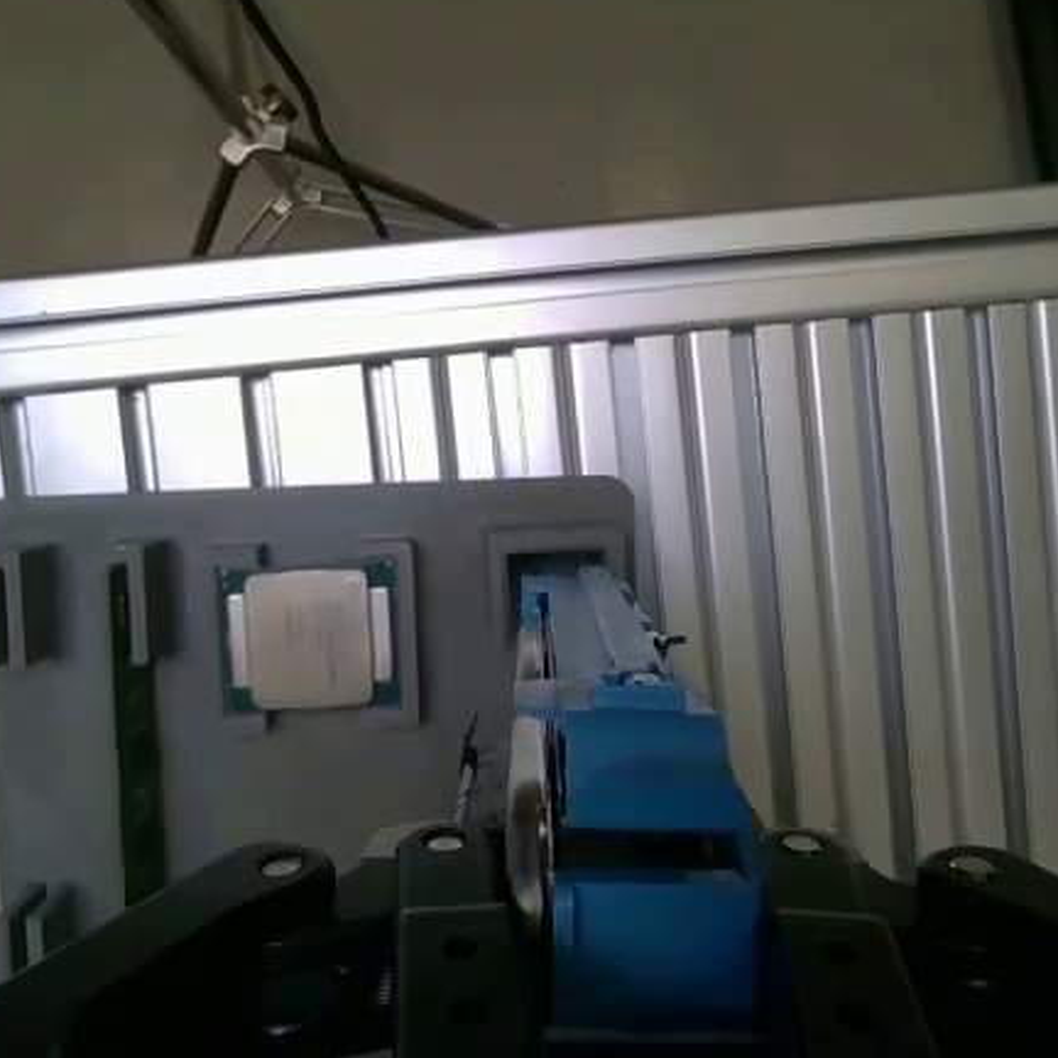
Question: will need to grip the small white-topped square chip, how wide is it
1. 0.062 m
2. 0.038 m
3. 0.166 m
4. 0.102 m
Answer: 2

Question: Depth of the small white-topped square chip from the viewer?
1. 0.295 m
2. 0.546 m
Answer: 1

